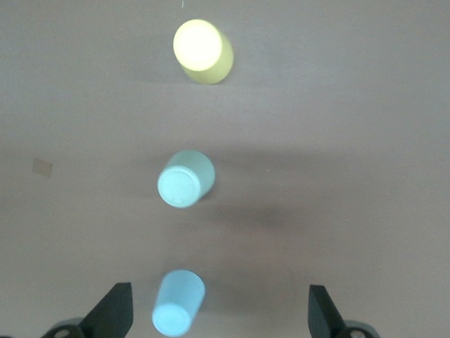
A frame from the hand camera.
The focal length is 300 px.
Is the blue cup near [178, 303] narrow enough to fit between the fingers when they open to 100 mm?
yes
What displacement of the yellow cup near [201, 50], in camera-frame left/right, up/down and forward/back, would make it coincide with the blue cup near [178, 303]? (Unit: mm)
left 47 / down 330 / forward 93
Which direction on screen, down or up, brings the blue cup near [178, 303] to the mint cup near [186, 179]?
up
